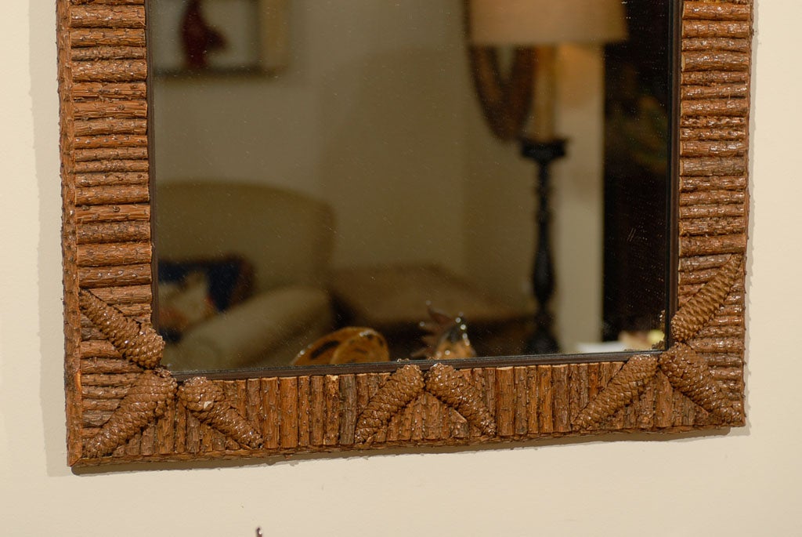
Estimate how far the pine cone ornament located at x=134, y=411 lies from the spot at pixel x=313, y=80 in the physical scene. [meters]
0.381 m
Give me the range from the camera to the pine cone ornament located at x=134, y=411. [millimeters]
1121 mm
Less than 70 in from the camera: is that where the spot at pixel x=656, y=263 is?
Yes
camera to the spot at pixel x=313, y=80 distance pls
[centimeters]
114.5 cm
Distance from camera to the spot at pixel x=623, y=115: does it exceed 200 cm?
No
